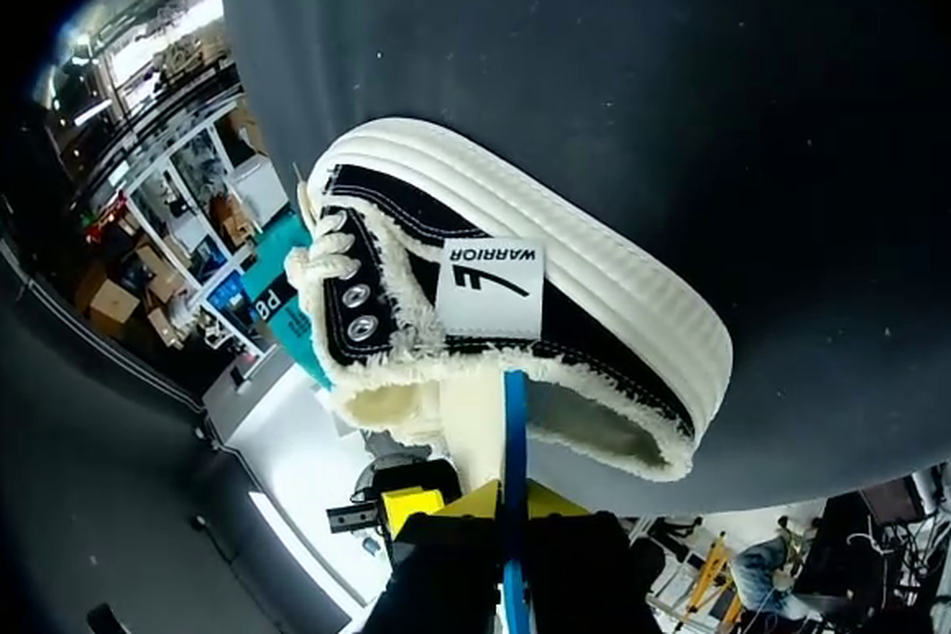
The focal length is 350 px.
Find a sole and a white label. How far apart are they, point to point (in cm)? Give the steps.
Sole: pixel (626, 289), depth ≈ 9.6 cm
White label: pixel (491, 278), depth ≈ 10.3 cm
Gap in the image plane ≈ 4.0 cm
Depth gap = 10.3 - 9.6 = 0.7 cm
Straight-line distance = √(gap in the image plane² + depth gap²) = √(4.0² + 0.7²) = 4.1 cm
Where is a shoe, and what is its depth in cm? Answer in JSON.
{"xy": [626, 365], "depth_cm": 9.6}
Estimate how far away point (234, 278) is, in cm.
218.6
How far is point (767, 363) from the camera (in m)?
0.10
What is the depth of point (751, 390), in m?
0.12
